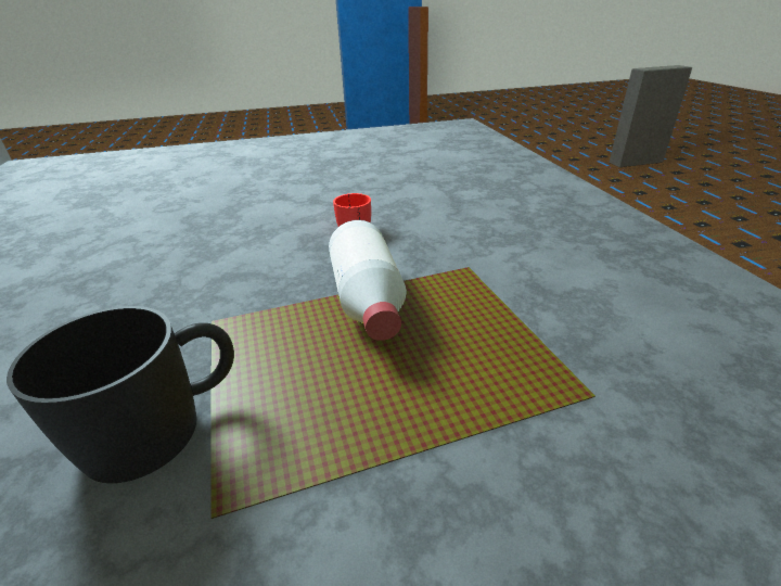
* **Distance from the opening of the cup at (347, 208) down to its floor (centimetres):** 3 centimetres
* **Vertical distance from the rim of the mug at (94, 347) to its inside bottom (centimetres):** 8 centimetres
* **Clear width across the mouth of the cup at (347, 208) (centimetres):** 4 centimetres
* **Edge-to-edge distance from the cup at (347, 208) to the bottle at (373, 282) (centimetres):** 8 centimetres
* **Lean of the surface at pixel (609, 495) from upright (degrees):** 90°
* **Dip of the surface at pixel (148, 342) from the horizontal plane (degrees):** 88°
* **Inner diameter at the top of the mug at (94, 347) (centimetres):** 8 centimetres
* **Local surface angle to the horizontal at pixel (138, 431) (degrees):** 86°
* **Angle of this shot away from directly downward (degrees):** 56°
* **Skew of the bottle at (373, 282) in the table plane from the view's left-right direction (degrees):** 78°
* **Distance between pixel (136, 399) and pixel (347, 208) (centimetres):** 34 centimetres
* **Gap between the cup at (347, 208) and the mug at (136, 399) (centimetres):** 27 centimetres
